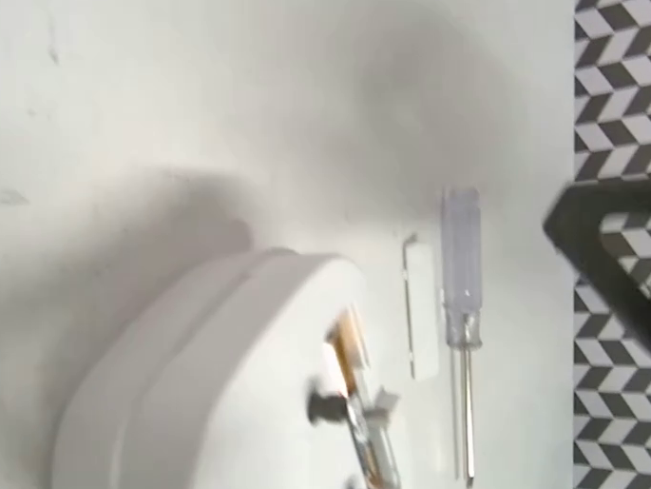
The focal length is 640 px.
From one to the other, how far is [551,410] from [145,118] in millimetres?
541

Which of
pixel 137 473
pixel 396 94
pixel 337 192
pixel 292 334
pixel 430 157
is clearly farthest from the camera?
pixel 430 157

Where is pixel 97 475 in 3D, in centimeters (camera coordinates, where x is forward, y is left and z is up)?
(11.5, 4.4, -4.2)

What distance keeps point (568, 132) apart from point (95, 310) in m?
0.627

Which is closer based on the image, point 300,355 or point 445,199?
point 300,355

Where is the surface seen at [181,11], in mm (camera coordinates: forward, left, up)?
(169, 38, 56)

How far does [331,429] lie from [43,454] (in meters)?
0.070

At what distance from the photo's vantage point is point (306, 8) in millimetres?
232

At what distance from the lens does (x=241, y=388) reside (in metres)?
0.125

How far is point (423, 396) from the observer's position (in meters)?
0.329

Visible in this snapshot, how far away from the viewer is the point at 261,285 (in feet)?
0.475

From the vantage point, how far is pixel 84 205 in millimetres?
134

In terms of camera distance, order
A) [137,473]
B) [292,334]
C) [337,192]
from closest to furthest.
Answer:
1. [137,473]
2. [292,334]
3. [337,192]

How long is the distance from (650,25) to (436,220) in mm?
422

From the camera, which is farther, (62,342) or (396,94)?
(396,94)

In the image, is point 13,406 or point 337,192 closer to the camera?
point 13,406

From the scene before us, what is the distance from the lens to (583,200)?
0.221 meters

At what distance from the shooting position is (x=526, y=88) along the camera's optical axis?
0.553 meters

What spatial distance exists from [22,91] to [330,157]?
0.453 ft

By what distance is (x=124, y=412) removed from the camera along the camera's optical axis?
0.391ft

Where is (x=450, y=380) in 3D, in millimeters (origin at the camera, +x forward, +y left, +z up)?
(368, -63, -70)

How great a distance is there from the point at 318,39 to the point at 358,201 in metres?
0.060

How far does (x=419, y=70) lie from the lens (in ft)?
1.093
